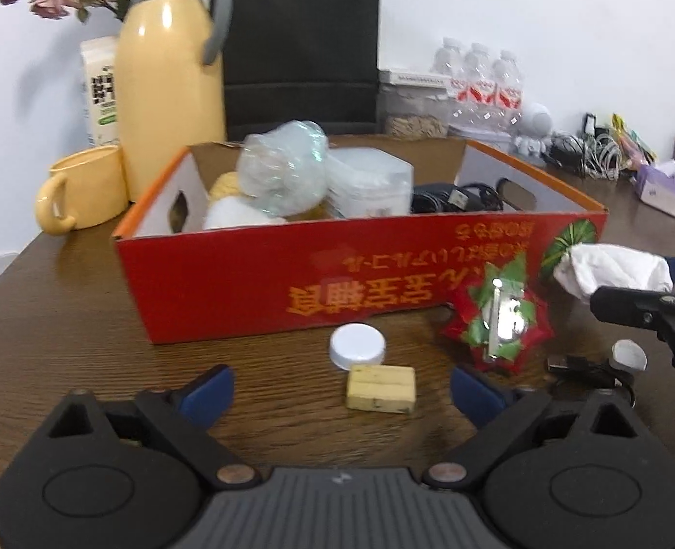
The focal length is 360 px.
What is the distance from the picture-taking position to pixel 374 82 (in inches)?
19.42

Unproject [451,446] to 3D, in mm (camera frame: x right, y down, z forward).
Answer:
(52, 78, 147)

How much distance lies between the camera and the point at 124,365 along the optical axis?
18.2cm

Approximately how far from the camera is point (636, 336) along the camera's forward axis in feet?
0.67

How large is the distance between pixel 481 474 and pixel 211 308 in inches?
6.46

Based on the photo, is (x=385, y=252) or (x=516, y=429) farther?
(x=385, y=252)

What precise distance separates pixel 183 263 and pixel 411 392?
0.417 ft

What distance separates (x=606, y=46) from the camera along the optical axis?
1.891ft

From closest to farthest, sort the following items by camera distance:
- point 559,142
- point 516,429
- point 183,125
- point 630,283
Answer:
1. point 516,429
2. point 630,283
3. point 183,125
4. point 559,142

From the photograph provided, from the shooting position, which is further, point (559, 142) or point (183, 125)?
point (559, 142)

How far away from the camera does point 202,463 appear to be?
62 millimetres

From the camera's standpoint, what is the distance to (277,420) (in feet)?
0.52

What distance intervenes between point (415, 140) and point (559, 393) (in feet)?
1.04

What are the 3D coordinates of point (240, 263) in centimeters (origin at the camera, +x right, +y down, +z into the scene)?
(-4.8, -0.6, 17.6)

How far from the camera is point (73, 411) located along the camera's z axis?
7.2 cm

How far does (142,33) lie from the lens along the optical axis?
11.49 inches

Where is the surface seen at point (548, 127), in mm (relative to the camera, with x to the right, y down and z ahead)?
(435, -306, 615)

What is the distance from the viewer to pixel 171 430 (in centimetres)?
7.2

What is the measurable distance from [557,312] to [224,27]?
41.3cm

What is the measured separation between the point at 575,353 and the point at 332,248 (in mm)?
169

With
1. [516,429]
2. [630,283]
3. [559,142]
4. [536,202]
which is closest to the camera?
[516,429]

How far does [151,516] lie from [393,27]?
71.7 cm

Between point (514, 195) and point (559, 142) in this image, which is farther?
point (559, 142)
